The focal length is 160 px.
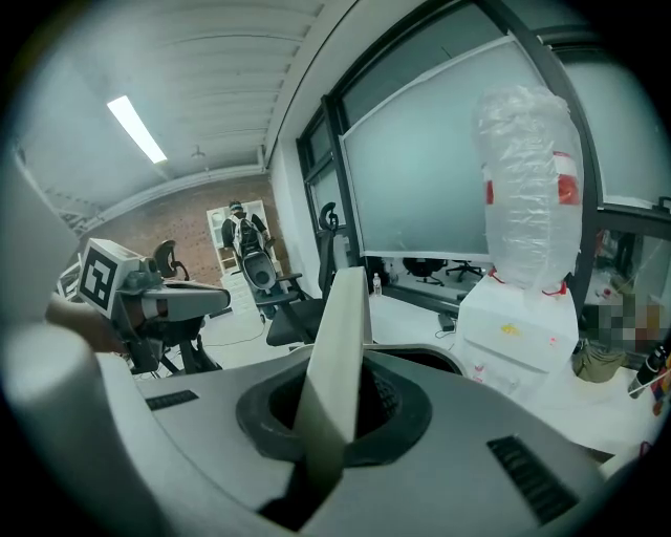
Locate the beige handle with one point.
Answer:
(341, 346)

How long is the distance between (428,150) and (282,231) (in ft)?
9.185

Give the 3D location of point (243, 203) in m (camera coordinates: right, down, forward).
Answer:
(-1.739, -1.214, 2.565)

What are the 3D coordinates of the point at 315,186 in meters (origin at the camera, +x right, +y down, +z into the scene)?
(-0.330, -1.209, 2.132)

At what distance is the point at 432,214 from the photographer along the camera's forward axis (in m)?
0.939

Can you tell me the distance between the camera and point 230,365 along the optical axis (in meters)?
1.320

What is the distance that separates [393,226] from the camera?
4.119ft

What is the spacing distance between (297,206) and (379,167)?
4.660ft

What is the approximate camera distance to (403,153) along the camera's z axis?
3.106 feet

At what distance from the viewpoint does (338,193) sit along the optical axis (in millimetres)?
1741

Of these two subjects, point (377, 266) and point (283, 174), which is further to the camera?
point (283, 174)

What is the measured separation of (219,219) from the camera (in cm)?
234.6

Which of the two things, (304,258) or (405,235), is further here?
(304,258)

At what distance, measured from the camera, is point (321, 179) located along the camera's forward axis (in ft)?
6.383

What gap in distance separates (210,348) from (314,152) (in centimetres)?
309.1

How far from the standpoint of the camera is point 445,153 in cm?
71.8

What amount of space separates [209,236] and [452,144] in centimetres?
352.5

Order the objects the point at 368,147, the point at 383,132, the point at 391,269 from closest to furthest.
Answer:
the point at 383,132 < the point at 368,147 < the point at 391,269
